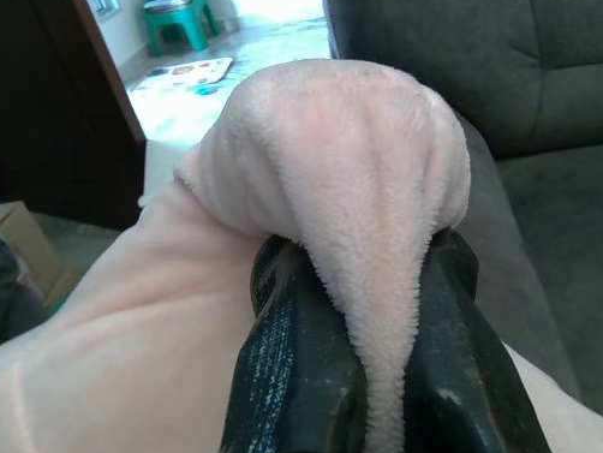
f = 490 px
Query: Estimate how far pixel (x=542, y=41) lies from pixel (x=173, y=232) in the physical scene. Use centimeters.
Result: 73.7 centimeters.
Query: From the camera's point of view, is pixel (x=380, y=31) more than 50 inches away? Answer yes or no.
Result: No.
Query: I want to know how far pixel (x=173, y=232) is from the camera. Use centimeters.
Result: 12.3 centimeters.
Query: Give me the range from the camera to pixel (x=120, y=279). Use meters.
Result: 0.125 meters.
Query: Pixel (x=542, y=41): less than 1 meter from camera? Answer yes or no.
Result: Yes.
